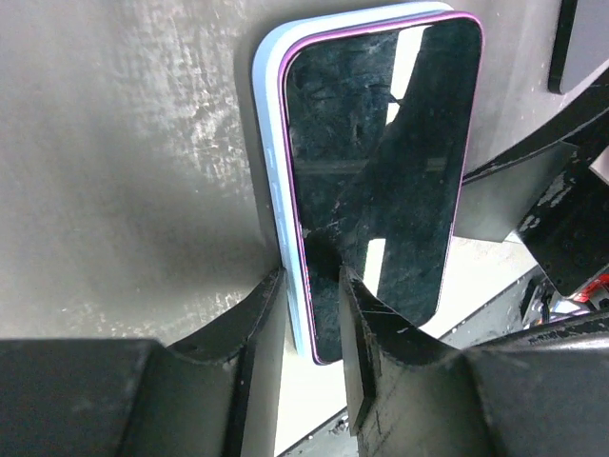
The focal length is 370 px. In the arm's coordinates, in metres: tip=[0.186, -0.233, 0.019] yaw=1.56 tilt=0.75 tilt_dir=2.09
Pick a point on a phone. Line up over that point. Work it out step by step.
Phone: at (364, 92)
Spot straight below the gripper: (311, 277)
Error right in the picture ≈ 0.012 m
Error up in the picture ≈ 0.070 m
Picture right, in the arm's axes = (cos(yaw), sin(yaw)) = (cos(1.56), sin(1.56)) = (0.011, 1.000)
Picture up, in the arm's axes = (-sin(yaw), cos(yaw)) = (-1.000, 0.011)
Move = error right × picture right + error up × picture up = 0.012 × (0.011, 1.000) + 0.070 × (-1.000, 0.011) = (-0.070, 0.013) m
Target = tip + move = (0.186, -0.233) + (-0.070, 0.013) = (0.116, -0.220) m
Length of the move = √((-0.070)² + 0.013²) = 0.071 m
Lined up before the move (within 0.02 m)? 0.071 ≥ 0.02, so no
